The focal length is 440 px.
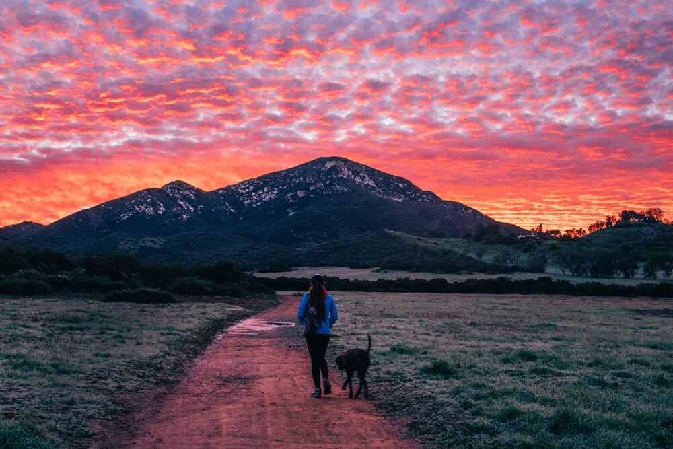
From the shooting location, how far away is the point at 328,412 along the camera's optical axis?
811 cm

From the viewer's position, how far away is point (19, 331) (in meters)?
15.2

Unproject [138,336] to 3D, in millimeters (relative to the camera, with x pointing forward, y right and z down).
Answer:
(15625, -7069, 4009)

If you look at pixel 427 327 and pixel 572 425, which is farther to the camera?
pixel 427 327

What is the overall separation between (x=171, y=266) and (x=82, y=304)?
93.0 ft

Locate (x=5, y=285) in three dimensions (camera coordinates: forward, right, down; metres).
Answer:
(31.98, -24.15, 4.42)

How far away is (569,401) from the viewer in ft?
27.5

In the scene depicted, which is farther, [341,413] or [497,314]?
[497,314]

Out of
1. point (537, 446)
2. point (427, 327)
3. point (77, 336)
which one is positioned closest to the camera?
point (537, 446)

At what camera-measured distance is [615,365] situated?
39.2 ft

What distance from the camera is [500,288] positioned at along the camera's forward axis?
2429 inches

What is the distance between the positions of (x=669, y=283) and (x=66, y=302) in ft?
238

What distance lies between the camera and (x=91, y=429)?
7.16 metres

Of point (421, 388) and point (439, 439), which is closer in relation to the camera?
point (439, 439)

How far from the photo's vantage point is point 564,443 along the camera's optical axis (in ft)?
21.1

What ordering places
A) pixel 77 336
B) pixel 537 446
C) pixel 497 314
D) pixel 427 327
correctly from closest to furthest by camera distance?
pixel 537 446 < pixel 77 336 < pixel 427 327 < pixel 497 314

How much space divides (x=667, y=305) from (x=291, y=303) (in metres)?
37.3

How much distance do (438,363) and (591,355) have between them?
5611 millimetres

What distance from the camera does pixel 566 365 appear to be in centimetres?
1200

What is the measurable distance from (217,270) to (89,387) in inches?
1687

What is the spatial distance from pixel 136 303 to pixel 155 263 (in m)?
24.0

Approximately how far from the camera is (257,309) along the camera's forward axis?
33.2 meters

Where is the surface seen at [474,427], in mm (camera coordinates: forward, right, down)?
(7309, 2296, 3380)
